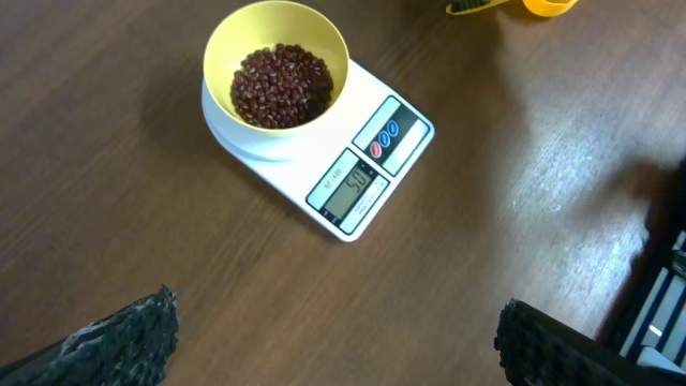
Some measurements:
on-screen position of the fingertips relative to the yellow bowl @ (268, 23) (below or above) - Below.
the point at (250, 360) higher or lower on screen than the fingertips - Lower.
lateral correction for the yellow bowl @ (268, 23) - Left by 2.7 in.
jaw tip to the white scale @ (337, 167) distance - 9.8 in.
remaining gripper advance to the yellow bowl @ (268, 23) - 11.0 in.
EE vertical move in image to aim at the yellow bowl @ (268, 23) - Up.
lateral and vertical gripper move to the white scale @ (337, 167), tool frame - Left by 0.2 in and down by 2.1 in.
